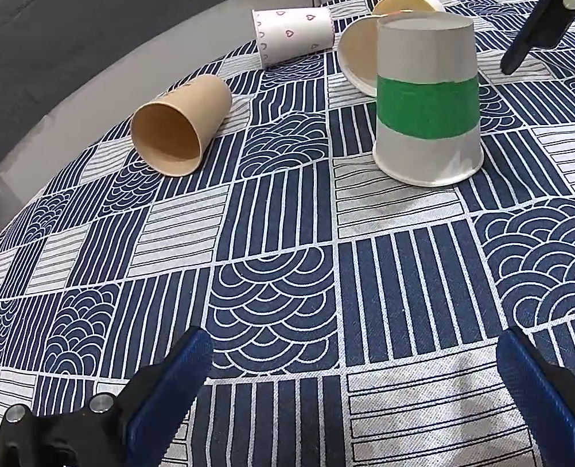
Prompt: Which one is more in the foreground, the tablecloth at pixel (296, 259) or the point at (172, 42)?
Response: the tablecloth at pixel (296, 259)

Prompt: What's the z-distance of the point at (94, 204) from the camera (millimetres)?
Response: 316 millimetres

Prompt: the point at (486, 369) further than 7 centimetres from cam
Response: yes

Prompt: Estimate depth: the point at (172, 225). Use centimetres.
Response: 24.9 centimetres

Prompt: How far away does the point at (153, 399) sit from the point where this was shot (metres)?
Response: 0.078 metres

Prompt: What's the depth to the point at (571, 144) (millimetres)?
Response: 182 millimetres

